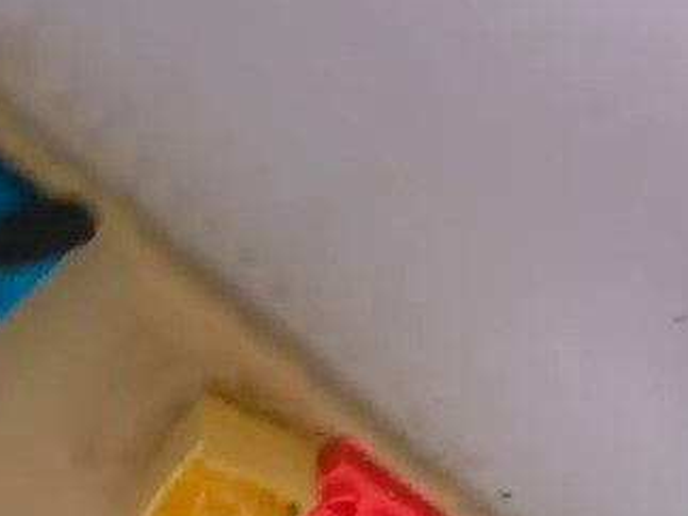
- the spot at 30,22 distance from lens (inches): 6.4
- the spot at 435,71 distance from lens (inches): 6.6
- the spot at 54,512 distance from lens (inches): 8.9
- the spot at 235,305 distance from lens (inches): 7.7
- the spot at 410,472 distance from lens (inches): 8.6
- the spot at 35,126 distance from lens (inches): 6.8
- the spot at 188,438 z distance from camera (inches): 7.8
